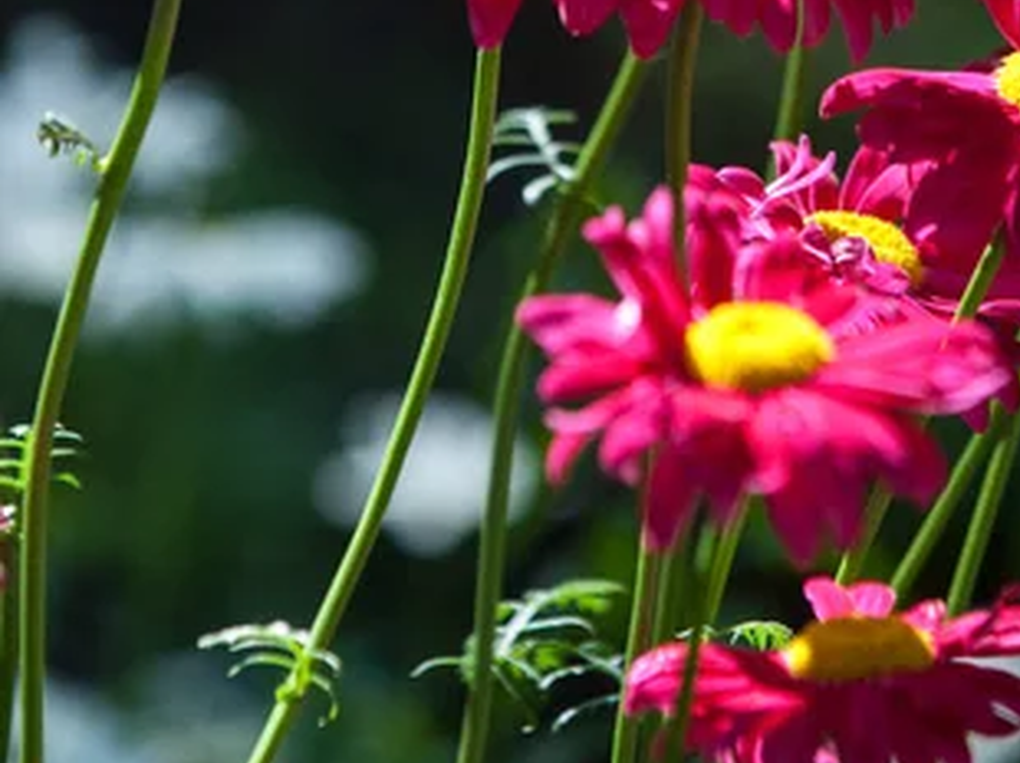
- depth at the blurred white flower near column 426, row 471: 1.058 metres.
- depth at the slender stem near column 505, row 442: 0.641 metres.
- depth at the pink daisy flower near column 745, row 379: 0.551 metres.
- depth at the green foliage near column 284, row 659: 0.643 metres.
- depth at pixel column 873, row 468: 0.545 metres.
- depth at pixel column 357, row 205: 1.417 metres.
